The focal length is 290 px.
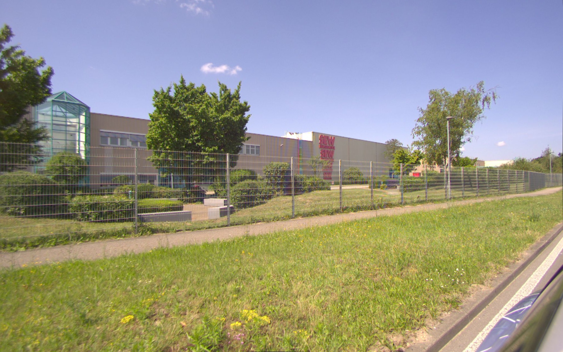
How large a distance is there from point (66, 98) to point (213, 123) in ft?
85.7

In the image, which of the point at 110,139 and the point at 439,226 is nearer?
the point at 439,226

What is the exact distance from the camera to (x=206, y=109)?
18.5m

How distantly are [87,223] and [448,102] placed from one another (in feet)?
84.4

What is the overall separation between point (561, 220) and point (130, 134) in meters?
43.4

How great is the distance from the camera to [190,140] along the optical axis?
19124 mm

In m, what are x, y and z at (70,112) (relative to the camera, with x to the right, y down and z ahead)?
(-23.73, -6.59, 33.28)

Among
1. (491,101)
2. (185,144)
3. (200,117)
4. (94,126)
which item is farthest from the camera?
(94,126)

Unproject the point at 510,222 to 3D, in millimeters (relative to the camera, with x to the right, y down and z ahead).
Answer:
(6632, 1364, 8293)

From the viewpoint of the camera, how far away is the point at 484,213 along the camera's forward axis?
10.4m

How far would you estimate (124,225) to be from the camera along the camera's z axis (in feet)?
25.4

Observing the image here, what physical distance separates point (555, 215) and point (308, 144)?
5756 cm

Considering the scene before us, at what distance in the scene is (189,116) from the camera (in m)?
18.2

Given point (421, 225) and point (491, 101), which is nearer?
point (421, 225)

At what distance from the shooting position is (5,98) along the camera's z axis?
11662 mm

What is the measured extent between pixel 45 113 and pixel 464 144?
48.8 meters

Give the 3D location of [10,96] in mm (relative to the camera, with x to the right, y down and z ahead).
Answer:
(-10369, -2828, 11290)

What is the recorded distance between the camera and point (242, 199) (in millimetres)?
12407

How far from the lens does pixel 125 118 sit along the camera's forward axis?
131 ft

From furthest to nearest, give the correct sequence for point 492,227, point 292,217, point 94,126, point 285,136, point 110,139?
1. point 285,136
2. point 110,139
3. point 94,126
4. point 292,217
5. point 492,227

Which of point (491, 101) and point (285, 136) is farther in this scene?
point (285, 136)

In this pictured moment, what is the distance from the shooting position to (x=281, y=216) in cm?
981

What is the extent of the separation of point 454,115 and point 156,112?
72.2ft
